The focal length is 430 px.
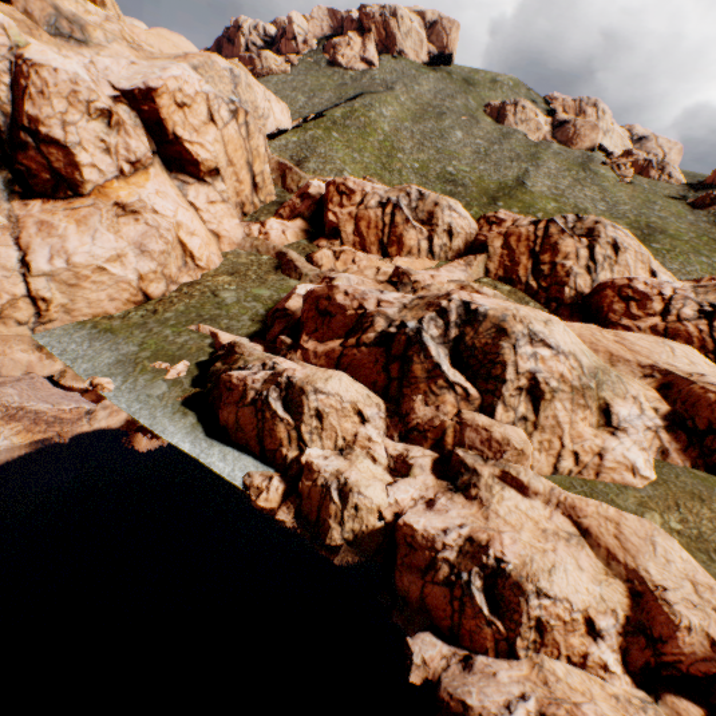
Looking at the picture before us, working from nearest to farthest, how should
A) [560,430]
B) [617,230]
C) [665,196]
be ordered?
1. [560,430]
2. [617,230]
3. [665,196]

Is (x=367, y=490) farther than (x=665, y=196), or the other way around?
(x=665, y=196)

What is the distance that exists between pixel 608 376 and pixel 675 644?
1361cm

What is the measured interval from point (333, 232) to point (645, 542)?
38942 mm

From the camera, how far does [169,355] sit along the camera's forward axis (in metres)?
27.4

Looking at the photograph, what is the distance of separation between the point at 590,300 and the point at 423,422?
24496 mm

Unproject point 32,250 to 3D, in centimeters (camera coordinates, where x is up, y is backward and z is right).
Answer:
(755, -3048, -2292)

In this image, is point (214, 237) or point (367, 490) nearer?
point (367, 490)

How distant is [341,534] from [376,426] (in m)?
5.59

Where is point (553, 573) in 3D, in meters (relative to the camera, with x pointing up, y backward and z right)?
(-7.30, -14.48, 6.63)

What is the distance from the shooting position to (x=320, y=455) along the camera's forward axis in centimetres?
2050

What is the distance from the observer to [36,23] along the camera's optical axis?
38701mm

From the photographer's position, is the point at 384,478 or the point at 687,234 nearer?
the point at 384,478

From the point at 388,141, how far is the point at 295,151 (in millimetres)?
19780

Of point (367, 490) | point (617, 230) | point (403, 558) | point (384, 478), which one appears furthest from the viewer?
point (617, 230)

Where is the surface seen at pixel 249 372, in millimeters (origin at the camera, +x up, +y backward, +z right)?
(-782, -22816, -5734)

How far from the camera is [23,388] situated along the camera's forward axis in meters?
21.1

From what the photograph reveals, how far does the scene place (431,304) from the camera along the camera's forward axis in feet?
78.7

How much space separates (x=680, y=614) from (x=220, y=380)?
21.6 meters

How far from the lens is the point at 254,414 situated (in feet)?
70.4

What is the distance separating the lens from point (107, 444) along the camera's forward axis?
20.5 metres

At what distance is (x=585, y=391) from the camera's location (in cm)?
2188

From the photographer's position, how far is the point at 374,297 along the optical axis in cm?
2562
